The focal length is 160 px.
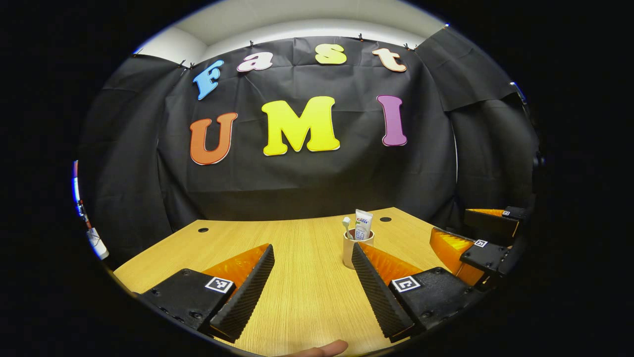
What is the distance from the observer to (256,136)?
562 millimetres

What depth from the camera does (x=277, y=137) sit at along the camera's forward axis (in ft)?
1.87

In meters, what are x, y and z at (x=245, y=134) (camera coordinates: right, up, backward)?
(-0.276, 0.216, -0.558)

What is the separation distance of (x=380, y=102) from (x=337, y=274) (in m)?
0.72

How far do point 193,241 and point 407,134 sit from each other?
99.7 cm

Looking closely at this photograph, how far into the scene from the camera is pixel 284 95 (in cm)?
54.0

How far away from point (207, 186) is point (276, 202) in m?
0.33

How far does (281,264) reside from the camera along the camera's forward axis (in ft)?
1.17

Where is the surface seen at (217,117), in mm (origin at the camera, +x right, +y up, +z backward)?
(-423, 319, -535)

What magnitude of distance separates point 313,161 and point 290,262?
1.323ft

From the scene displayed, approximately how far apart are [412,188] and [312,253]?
0.55 m

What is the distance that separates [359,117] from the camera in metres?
0.57

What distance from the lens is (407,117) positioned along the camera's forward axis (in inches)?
22.54

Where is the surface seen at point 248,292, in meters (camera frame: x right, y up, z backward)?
(-0.041, -0.076, -0.068)

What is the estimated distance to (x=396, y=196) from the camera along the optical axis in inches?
26.05

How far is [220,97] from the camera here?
51.5 cm

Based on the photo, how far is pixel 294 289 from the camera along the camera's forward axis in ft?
0.86

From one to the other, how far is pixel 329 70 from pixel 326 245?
77.1cm
